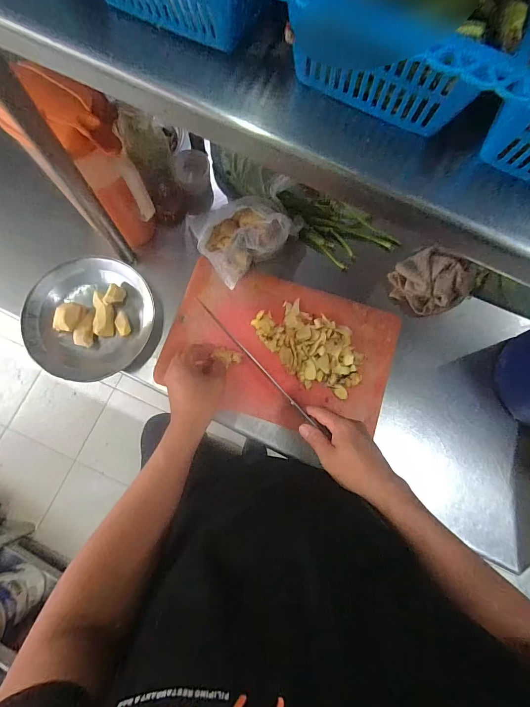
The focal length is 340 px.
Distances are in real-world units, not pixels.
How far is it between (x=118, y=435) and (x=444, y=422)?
1123mm

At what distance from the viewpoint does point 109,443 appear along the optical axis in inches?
49.63

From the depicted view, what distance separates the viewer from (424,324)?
57.8cm

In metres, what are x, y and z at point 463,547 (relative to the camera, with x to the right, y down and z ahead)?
(0.216, 0.211, 0.368)

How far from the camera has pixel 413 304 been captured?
578 mm

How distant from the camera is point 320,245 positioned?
596 mm

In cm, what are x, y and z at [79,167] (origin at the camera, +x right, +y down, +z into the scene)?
(-21.5, -21.5, 39.1)

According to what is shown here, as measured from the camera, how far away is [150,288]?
54.5 centimetres

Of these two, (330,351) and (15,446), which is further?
(15,446)

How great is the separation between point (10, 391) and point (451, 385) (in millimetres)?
1480

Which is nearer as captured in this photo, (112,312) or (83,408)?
(112,312)

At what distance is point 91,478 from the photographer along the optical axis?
1.23m

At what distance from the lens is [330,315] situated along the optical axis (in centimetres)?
56.8

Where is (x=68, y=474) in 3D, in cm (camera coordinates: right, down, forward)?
(-70.7, 43.8, 122.0)

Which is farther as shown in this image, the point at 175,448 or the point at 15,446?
the point at 15,446

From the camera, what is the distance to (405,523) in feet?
1.21

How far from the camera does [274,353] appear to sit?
0.55 m

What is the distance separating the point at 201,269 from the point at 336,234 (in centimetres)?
24.3

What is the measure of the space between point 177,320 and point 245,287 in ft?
0.42

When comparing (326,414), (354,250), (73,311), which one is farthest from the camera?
(354,250)

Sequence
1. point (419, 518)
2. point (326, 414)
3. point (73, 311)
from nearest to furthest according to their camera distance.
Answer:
point (419, 518), point (326, 414), point (73, 311)

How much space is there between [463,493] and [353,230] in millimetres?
462

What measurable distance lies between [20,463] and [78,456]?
0.20 m
